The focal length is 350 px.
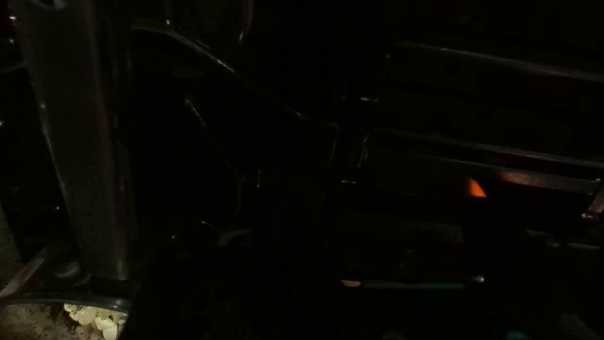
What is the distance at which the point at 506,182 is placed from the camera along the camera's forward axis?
254 millimetres

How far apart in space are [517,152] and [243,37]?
19.7 cm

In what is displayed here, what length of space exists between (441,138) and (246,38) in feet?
0.468

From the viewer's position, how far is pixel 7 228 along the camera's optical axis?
0.321m

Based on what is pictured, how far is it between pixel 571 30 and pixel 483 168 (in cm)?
9.7

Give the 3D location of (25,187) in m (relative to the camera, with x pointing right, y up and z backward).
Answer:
(-0.233, -0.014, -0.290)

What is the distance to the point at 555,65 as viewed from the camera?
20.2 cm

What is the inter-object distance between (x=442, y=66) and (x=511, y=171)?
9.9cm

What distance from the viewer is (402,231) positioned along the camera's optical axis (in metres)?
0.283

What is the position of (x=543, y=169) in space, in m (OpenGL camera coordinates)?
(0.170, 0.001, -0.246)

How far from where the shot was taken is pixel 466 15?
0.189m

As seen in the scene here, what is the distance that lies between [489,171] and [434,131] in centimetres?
5.6

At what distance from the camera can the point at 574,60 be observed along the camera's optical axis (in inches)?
7.86

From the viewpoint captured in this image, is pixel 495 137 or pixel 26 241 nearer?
pixel 495 137

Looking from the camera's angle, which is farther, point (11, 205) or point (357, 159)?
point (11, 205)

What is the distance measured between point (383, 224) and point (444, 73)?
0.410ft

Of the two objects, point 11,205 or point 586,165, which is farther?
point 11,205

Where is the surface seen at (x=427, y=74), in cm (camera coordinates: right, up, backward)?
(7.5, 5.9, -21.0)

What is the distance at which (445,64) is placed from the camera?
0.674ft

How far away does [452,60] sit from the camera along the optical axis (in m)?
0.203

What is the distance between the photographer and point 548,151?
23.7 centimetres
